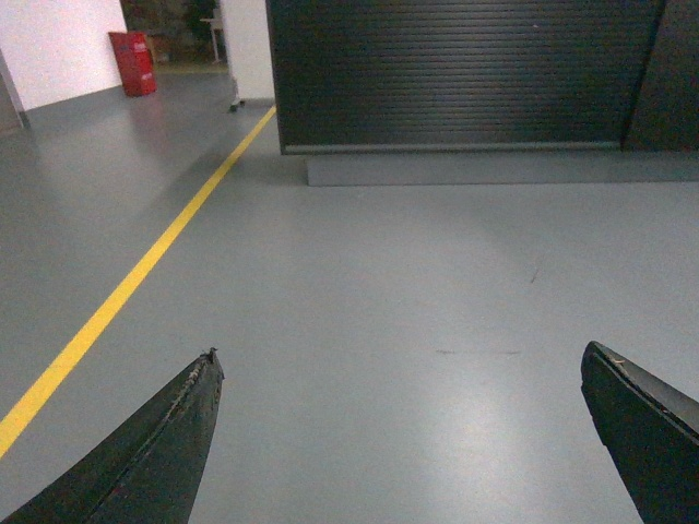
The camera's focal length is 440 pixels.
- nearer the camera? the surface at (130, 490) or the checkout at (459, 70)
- The surface at (130, 490)
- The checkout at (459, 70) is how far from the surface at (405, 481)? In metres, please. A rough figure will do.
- About 1.46 m
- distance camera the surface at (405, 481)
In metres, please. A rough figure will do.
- About 0.69 m
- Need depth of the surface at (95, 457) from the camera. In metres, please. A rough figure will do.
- About 0.07 m
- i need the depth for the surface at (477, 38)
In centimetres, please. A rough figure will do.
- About 157 cm
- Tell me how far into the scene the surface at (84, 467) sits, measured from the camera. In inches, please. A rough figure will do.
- About 3 in
